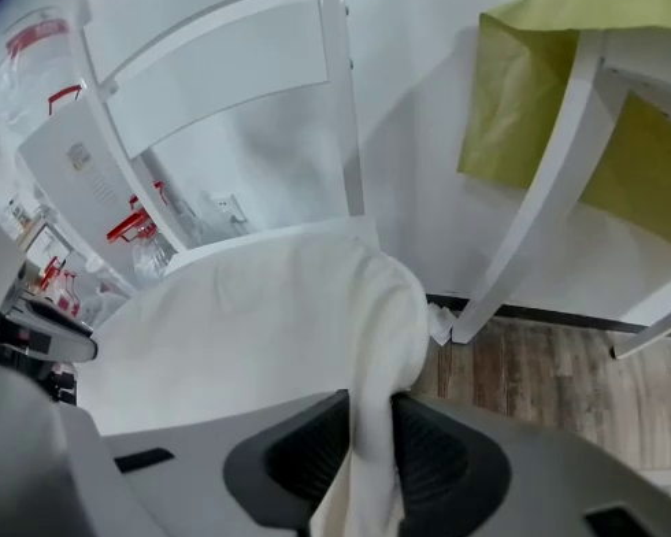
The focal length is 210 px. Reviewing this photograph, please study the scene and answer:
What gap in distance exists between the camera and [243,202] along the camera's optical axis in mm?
540

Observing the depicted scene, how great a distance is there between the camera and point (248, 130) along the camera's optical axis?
38.6cm

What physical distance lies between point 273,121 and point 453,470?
0.50m

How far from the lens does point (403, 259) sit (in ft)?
1.92

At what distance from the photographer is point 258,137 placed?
1.297 feet

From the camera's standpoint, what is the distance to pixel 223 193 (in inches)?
20.80

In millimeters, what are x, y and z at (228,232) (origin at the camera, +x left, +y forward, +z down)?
(341, 641, -119)

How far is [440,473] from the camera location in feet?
0.16

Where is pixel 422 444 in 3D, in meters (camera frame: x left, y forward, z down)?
(-0.036, 0.066, 0.077)

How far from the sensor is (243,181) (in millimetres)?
489

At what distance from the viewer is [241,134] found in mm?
394

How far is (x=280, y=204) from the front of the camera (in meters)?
0.52

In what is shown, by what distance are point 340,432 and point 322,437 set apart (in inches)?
0.70

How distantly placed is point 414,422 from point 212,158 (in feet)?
1.96

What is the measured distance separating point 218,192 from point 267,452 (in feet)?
2.02

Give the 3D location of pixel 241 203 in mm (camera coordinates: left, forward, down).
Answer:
(253, 545, -177)
